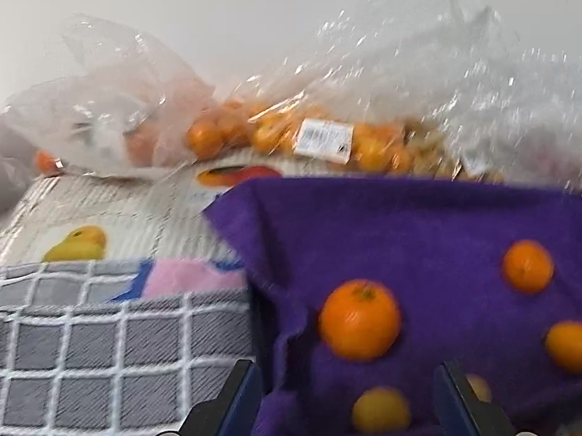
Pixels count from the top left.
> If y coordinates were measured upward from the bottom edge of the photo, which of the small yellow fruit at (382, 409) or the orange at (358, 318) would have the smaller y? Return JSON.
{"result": "the small yellow fruit"}
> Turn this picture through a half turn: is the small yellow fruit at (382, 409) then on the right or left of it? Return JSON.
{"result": "left"}
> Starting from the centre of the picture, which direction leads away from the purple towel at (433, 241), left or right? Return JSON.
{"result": "left"}
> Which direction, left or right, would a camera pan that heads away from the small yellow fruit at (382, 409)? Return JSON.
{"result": "left"}
